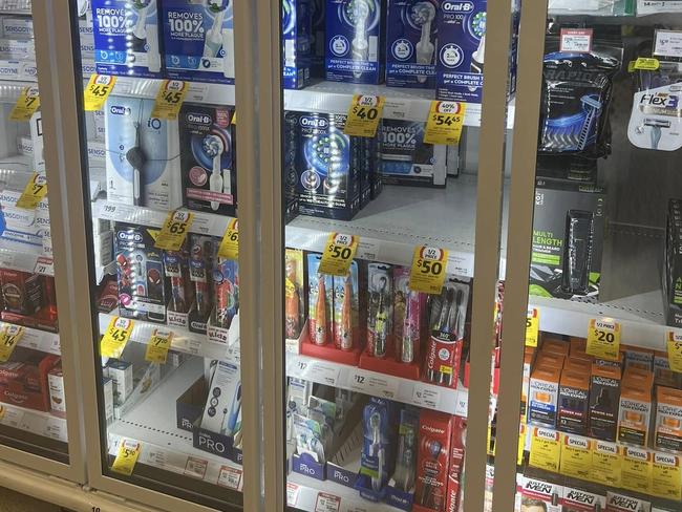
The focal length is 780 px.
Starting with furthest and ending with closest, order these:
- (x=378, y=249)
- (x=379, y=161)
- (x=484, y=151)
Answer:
(x=379, y=161) > (x=378, y=249) > (x=484, y=151)

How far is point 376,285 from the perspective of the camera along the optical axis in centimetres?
206

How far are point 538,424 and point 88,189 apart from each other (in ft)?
4.34

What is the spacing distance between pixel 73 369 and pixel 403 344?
0.93 metres

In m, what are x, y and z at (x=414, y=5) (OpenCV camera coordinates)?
(0.19, -0.63, 1.96)

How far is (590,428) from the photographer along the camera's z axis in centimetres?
191

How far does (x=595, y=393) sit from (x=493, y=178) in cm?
66

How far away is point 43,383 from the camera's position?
102 inches

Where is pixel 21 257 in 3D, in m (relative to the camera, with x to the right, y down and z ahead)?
(-1.00, 0.00, 2.42)

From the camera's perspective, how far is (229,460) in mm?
2287

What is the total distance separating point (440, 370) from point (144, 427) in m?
1.01

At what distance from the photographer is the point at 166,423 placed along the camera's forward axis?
2438 millimetres

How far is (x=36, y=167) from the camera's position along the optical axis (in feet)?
8.46

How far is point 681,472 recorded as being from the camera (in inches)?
72.5

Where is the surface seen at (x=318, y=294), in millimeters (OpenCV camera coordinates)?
(-61, 104, 2111)

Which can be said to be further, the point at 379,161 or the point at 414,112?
the point at 379,161

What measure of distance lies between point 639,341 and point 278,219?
86 centimetres

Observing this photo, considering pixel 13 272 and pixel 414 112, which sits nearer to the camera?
pixel 414 112

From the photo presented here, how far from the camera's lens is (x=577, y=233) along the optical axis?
70.6 inches

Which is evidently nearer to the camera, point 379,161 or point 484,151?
point 484,151

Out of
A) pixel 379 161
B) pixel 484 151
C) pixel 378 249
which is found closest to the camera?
pixel 484 151

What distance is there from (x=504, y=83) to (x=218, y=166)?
35.8 inches

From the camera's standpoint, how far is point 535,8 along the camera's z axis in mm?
1428
